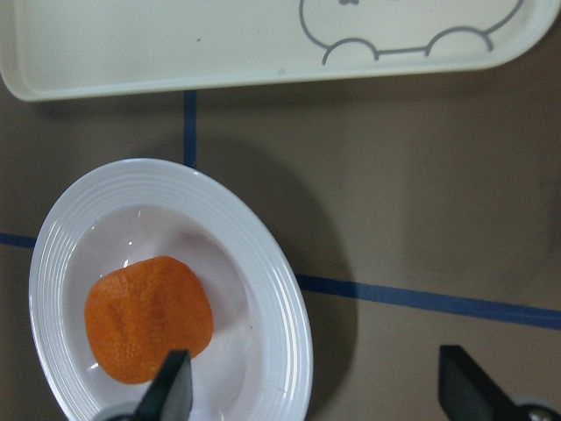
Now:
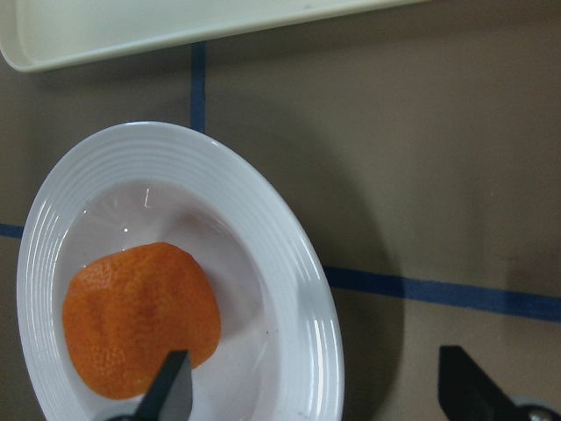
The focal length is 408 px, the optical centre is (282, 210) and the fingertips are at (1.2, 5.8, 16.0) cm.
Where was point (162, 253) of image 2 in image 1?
[166, 266]
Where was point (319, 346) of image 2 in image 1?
[293, 338]
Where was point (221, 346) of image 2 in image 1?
[214, 339]
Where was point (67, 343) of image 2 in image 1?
[90, 340]
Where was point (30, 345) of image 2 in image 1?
[42, 341]
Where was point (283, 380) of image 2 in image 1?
[266, 364]
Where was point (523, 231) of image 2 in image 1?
[443, 250]
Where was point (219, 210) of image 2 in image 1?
[212, 230]
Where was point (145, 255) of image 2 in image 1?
[153, 269]
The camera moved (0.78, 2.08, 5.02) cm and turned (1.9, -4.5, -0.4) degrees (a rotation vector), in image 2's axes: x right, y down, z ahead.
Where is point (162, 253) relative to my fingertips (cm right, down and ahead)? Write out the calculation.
In image 1: (166, 266)
Lens distortion: small
Corrected for the turn = (166, 266) rotated by (-1.9, 4.5, 0.4) degrees = (199, 278)
Shift in x = 199 - 162 = 37 px
Pixels from centre = 199 - 282 = -83 px
Depth = (focal length * move right - pixels from centre * move ahead) / shift = (408 * 0.78 - (-83) * 5.02) / 37 = (318.24 - (-416.66)) / 37 = 734.9 / 37 = 19.9 cm
Right of the camera = (x - centre x) * depth / focal length = (162 - 282) * 19.9 / 408 = -5.9 cm
Down from the camera = (y - centre y) * depth / focal length = (253 - 210) * 19.9 / 408 = 2.1 cm
Offset = (right, down, depth) - fingertips = (-5.9, 2.1, 19.9) - (1.2, 5.8, 16.0) = (-7.1, -3.7, 3.9) cm
Between the fingers? no
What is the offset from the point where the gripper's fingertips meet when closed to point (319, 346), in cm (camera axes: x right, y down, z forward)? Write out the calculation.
In image 1: (293, 338)
Lens distortion: small
Corrected for the turn = (293, 338) rotated by (-1.9, 4.5, 0.4) degrees = (325, 354)
Shift in y = 354 - 346 = 8 px, too small to triangulate
Estimated depth ~ 17.2 cm
Right of the camera = (x - centre x) * depth / focal length = (319 - 282) * 17.2 / 408 = 1.6 cm
Down from the camera = (y - centre y) * depth / focal length = (346 - 210) * 17.2 / 408 = 5.7 cm
Offset = (right, down, depth) - fingertips = (1.6, 5.7, 17.2) - (1.2, 5.8, 16.0) = (0.4, -0.1, 1.2) cm
Between the fingers? maybe
